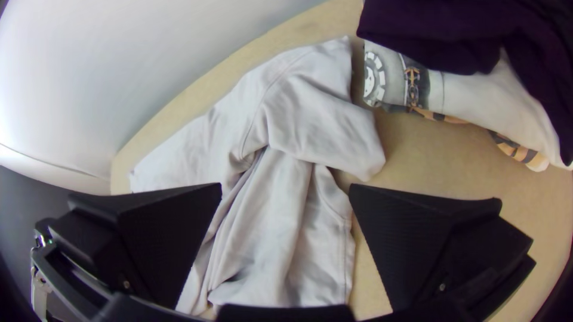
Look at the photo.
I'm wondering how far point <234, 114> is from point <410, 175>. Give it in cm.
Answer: 23.0
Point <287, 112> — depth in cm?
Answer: 21.5
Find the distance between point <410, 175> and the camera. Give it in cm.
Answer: 17.5
